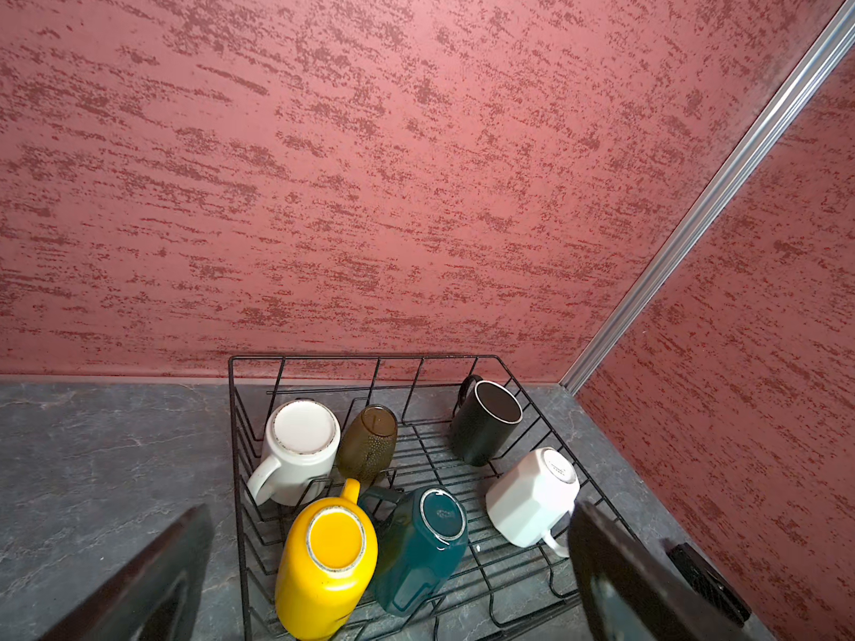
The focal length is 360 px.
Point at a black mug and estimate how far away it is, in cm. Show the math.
Position in the image: (487, 417)
Edges: (453, 451), (503, 387)
Size in pixels = √((503 − 453)² + (451 − 387)²) = 81 px
Physical size ≈ 12.3 cm
Depth = focal length × physical size / size in pixels = 360 × 12.3 / 81 = 54.7 cm
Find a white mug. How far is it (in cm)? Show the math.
Position in the image: (302, 428)
Edges: (263, 445), (331, 467)
Size in pixels = √((331 − 263)² + (467 − 445)²) = 71 px
Physical size ≈ 7.7 cm
Depth = focal length × physical size / size in pixels = 360 × 7.7 / 71 = 39.0 cm
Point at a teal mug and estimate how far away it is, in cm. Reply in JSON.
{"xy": [423, 532], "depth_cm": 32.5}
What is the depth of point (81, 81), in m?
0.329
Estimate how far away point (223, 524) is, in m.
0.402
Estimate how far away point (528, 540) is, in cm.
47.5
